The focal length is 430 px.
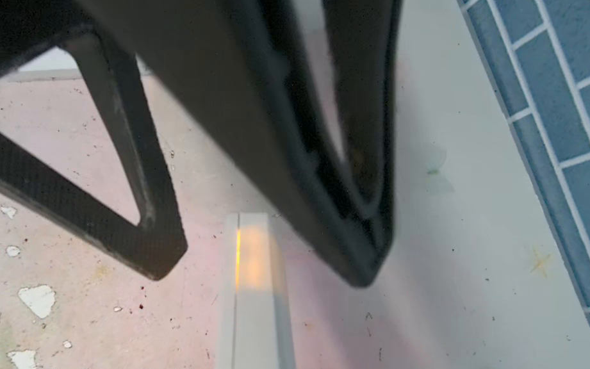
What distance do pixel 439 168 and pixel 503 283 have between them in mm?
121

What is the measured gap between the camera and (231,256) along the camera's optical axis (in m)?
0.110

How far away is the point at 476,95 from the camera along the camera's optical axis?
474mm

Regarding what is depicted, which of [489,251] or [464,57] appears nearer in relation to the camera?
[489,251]

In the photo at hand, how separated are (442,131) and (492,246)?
114mm

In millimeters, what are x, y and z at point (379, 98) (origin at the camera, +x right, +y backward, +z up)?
(14, -80, 13)

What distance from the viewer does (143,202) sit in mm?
119

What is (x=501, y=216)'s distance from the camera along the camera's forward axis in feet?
1.474

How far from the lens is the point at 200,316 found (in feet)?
0.950

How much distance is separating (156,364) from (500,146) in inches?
15.35

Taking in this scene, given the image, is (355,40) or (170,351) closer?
(355,40)

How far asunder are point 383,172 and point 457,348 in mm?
351

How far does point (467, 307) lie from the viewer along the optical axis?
399mm

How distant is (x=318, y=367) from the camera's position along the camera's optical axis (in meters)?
0.316

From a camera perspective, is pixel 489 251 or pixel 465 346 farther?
pixel 489 251

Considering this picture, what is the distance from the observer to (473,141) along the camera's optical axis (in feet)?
1.501

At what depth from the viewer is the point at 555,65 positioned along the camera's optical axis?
476mm

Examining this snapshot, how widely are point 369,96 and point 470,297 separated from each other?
0.373 metres

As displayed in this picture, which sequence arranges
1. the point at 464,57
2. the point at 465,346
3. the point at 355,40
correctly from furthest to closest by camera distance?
the point at 464,57 → the point at 465,346 → the point at 355,40

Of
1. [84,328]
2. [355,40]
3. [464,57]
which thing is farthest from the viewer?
[464,57]

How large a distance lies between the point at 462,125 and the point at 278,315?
40.8 cm

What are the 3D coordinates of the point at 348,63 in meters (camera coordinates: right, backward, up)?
(0.009, -0.081, 0.019)

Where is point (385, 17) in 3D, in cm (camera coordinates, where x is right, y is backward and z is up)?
(1.4, -7.7, 2.4)
